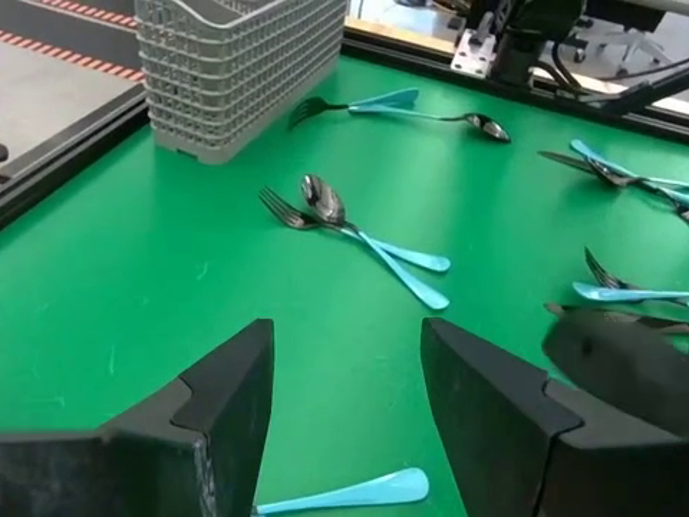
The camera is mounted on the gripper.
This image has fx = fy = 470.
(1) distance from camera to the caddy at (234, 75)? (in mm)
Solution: 409 mm
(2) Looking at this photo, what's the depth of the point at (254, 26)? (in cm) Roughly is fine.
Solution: 40 cm
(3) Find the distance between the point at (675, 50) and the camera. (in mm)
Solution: 3429 mm
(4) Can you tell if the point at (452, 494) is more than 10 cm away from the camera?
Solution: Yep
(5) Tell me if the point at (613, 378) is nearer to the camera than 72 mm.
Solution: Nope
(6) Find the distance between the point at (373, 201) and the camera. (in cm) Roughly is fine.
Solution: 45 cm
